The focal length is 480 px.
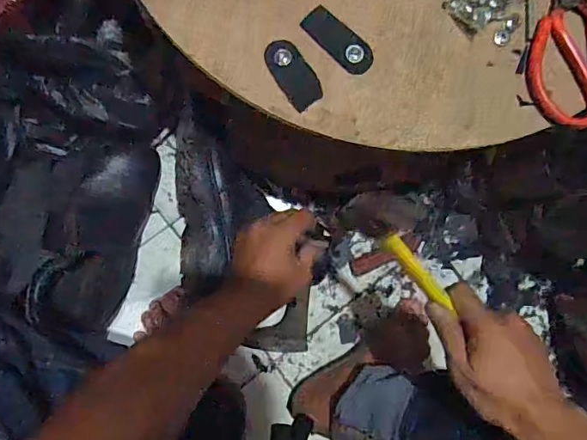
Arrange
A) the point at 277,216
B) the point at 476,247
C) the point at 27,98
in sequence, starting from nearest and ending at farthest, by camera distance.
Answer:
the point at 277,216 → the point at 27,98 → the point at 476,247

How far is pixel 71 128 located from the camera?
0.614 meters

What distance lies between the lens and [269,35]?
378 millimetres

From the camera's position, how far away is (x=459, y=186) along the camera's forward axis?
0.713 m

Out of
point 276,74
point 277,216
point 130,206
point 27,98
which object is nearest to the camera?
point 276,74

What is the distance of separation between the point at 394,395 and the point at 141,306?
359mm

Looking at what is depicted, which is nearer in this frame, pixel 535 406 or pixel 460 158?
pixel 535 406

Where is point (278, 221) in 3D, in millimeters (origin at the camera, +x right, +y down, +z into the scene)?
(-16, 1, 498)

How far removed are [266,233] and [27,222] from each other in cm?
32.2

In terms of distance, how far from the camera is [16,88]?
0.577 metres

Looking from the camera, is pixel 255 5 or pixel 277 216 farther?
pixel 277 216

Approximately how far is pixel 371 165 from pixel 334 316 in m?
0.225

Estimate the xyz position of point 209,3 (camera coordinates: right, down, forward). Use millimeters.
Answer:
(-66, -171, 378)

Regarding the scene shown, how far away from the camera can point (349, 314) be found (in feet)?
2.303

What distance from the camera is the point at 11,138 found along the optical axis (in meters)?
0.585

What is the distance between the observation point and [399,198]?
28.07 inches

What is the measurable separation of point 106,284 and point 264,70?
1.329ft

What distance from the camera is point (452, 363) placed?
0.415 metres

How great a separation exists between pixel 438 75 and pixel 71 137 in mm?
463

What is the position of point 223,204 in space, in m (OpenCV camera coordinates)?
(-0.077, -0.017, 0.531)

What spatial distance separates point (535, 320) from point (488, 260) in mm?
116

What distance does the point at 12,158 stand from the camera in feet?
1.930

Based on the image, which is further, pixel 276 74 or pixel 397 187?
pixel 397 187
